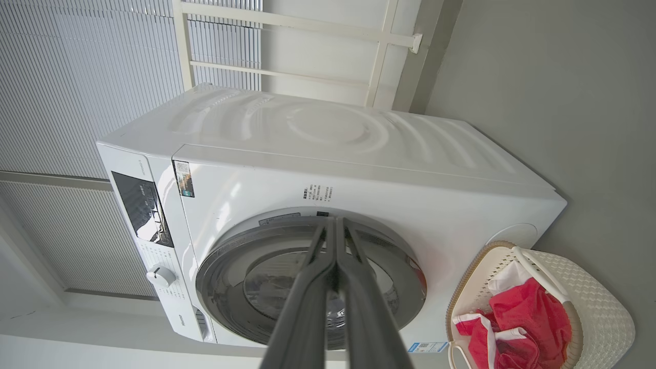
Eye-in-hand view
Depth ordering question: the surface at 548,185 in front of the surface at 77,133 relative to the camera? -> Yes.
Which one is more distant from the lens: the surface at 75,37 or the surface at 213,327? Answer in a sentence. -> Looking at the surface at 75,37 and the surface at 213,327, the one further back is the surface at 75,37.
Which one is less deep in the scene, the surface at 201,125 or the surface at 384,65? Answer in a sentence. -> The surface at 201,125 and the surface at 384,65 differ in depth, and the closer of them is the surface at 201,125.
The surface at 201,125 is how far from the surface at 384,65? Answer in a sentence. -> Measured in 3D, the distance from the surface at 384,65 to the surface at 201,125 is 1.062 m.
Camera distance of the surface at 396,45? Answer in a sentence. -> From the viewpoint of this photo, the surface at 396,45 is 1.197 m away.
Determine the distance from the surface at 77,133 to the surface at 548,185. Answer in a sentence. -> The surface at 77,133 and the surface at 548,185 sit about 2.192 m from each other.
Please compute the straight-line distance between the surface at 75,37 and the surface at 213,327. Answer in a sentence. -> The straight-line distance between the surface at 75,37 and the surface at 213,327 is 1.602 m.
